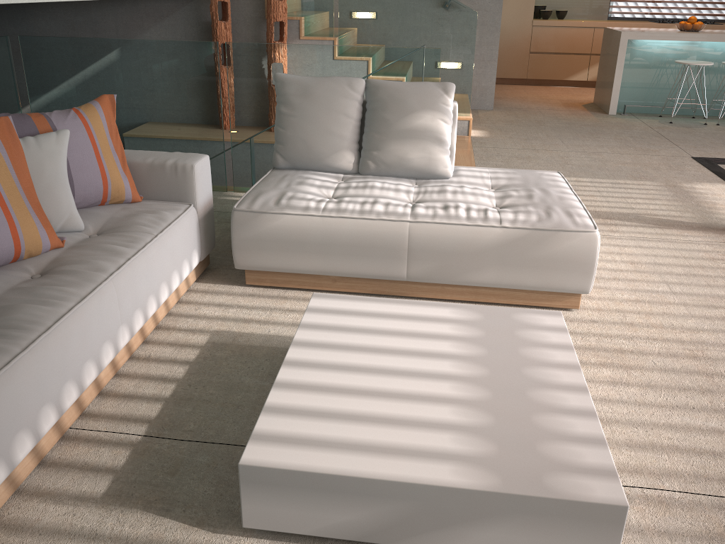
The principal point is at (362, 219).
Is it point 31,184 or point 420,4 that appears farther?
point 420,4

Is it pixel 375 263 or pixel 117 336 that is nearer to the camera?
pixel 117 336

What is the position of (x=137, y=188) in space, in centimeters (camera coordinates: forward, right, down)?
(282, -101, -14)

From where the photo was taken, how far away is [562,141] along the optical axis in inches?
228

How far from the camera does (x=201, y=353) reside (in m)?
2.38

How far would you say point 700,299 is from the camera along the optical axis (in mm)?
2867

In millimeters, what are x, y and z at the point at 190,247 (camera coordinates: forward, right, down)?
(2742, -752, 123)

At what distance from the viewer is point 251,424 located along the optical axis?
200 centimetres

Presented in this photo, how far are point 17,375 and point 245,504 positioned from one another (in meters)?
0.69

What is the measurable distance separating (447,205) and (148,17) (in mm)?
4353

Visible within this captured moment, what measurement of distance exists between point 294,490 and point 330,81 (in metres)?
2.21

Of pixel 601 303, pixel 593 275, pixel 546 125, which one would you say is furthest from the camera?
pixel 546 125

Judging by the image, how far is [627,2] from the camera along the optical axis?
919cm

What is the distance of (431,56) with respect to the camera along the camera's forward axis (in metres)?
3.75

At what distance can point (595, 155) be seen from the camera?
5318mm

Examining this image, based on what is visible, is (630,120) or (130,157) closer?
(130,157)

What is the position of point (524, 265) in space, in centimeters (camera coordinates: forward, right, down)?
(265, 69, 20)

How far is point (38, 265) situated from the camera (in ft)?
7.15

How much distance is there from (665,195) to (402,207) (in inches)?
96.8

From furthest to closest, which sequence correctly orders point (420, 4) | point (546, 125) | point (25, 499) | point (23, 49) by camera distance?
1. point (546, 125)
2. point (420, 4)
3. point (23, 49)
4. point (25, 499)

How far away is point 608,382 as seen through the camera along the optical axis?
2256 mm

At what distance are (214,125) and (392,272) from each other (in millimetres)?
1920

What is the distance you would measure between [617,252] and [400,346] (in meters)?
1.88
